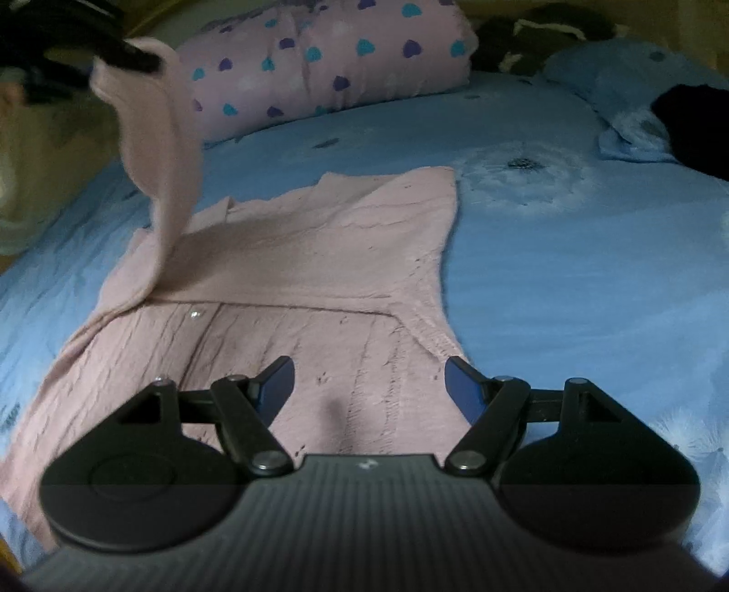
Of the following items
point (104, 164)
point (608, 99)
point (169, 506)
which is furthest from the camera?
point (104, 164)

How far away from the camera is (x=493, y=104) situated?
1.927 feet

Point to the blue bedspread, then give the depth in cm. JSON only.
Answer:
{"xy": [570, 283], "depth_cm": 21.1}

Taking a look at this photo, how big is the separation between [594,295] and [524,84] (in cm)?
75.7

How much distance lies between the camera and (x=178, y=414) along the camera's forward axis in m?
0.07

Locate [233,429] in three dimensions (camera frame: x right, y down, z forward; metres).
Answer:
(-0.031, 0.033, 0.067)

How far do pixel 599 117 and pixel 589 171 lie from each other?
0.26m

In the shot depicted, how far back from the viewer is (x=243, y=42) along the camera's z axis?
2.153 ft

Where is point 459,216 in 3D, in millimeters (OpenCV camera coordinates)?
(82, -63, 302)

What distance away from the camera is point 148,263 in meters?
0.33

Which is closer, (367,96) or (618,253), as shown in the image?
(618,253)

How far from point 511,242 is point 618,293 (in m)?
0.10

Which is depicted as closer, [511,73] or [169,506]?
[169,506]

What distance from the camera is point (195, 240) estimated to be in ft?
1.24

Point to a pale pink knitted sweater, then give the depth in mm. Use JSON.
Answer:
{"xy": [319, 255], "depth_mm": 293}

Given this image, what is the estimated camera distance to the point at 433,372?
0.603 feet

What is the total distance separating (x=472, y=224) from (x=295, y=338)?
0.18 m

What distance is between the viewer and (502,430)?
0.220ft

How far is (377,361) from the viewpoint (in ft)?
0.66
